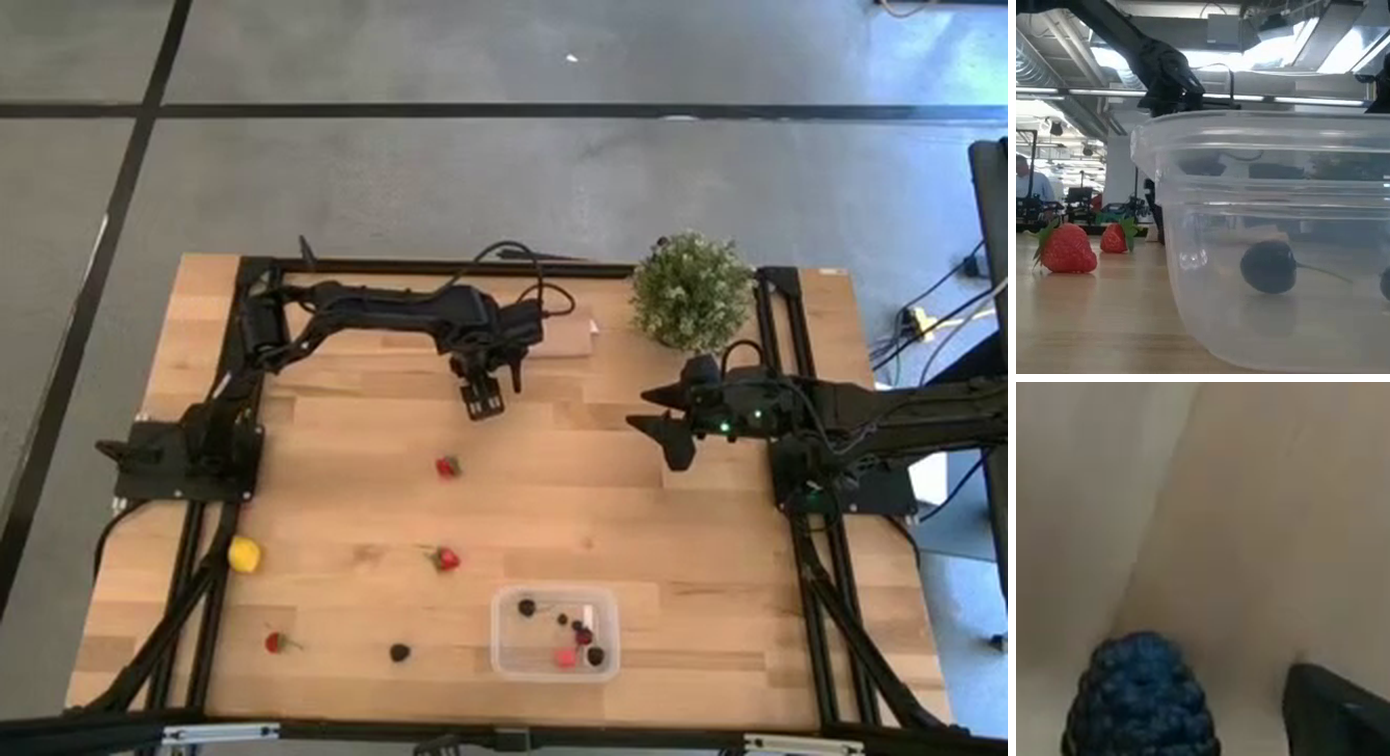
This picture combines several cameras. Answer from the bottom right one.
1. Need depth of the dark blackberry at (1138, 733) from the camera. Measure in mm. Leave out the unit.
95
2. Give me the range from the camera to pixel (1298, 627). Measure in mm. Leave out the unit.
105
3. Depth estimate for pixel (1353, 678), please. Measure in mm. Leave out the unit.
107
